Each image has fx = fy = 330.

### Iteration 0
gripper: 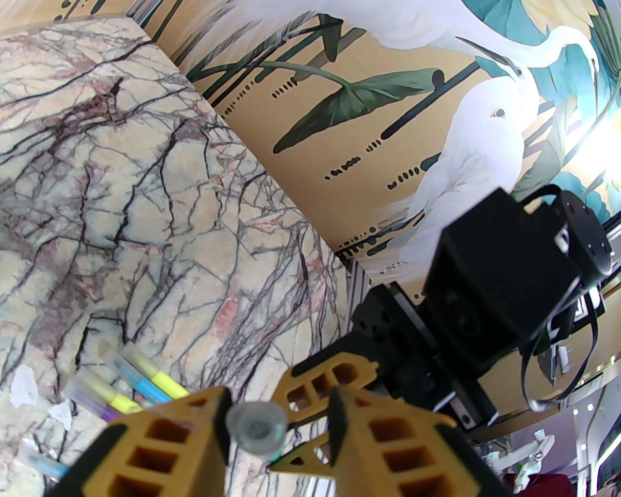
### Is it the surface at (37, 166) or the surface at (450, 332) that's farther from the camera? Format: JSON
{"answer": "surface at (37, 166)"}

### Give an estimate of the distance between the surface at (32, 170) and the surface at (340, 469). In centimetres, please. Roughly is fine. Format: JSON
{"answer_cm": 33}

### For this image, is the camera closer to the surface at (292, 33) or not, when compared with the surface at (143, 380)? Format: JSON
{"answer": false}

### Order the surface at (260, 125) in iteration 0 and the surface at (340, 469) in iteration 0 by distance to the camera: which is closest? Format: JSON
{"answer": "surface at (340, 469) in iteration 0"}


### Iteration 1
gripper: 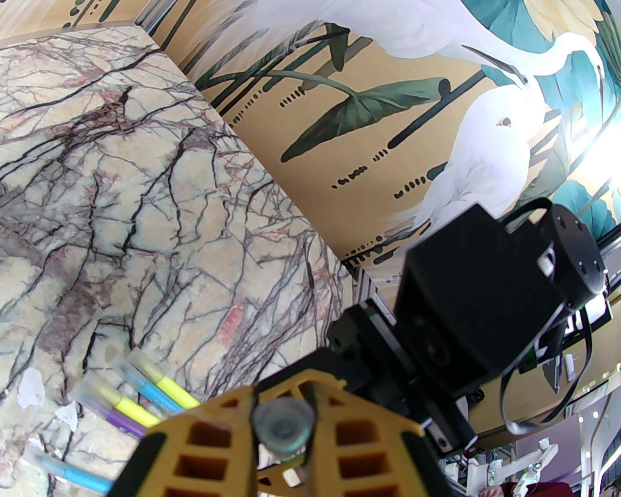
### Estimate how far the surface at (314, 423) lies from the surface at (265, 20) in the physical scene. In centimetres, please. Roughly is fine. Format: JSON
{"answer_cm": 62}


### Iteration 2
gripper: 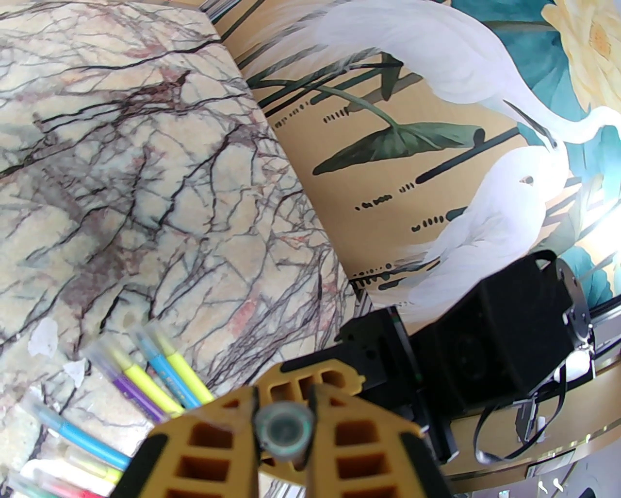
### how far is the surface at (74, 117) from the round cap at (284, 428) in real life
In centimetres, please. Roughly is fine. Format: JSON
{"answer_cm": 33}


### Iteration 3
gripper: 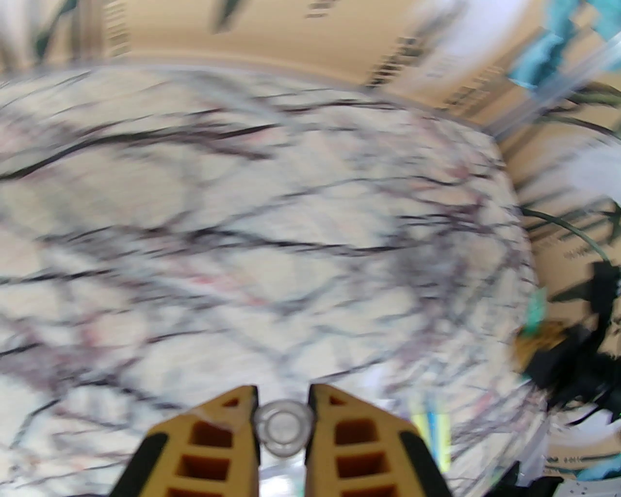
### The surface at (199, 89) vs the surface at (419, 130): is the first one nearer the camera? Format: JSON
{"answer": true}

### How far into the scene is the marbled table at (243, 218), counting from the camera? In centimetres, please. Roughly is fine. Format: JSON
{"answer_cm": 30}

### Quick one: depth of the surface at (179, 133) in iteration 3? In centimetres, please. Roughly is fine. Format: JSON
{"answer_cm": 30}

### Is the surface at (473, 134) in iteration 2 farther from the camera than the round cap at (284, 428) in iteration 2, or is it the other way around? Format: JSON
{"answer": "surface at (473, 134) in iteration 2"}

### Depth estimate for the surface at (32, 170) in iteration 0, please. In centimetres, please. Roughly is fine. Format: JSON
{"answer_cm": 23}

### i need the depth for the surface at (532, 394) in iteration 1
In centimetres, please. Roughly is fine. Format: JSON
{"answer_cm": 192}

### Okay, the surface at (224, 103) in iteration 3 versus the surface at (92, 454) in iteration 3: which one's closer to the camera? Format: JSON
{"answer": "surface at (92, 454) in iteration 3"}

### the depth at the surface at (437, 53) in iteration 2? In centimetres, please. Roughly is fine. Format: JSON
{"answer_cm": 46}

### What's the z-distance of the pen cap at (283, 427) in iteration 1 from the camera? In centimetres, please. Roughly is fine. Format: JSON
{"answer_cm": 7}

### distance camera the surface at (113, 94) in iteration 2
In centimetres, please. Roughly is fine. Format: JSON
{"answer_cm": 30}

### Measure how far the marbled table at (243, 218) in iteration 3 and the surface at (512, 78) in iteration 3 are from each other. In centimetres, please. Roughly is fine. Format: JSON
{"answer_cm": 60}

